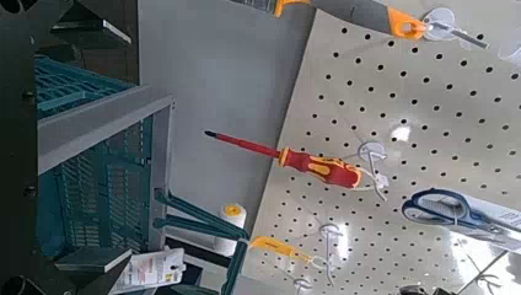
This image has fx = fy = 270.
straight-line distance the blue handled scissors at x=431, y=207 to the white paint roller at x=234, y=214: 11.2 inches
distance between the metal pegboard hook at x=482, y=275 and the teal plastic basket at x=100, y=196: 24.3 inches
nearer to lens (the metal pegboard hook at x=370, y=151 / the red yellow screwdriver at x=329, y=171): the red yellow screwdriver
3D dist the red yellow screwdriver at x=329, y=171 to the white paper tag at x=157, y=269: 10.6 inches
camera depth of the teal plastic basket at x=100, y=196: 13.3 inches
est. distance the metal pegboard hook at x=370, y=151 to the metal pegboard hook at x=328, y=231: 6.9 inches
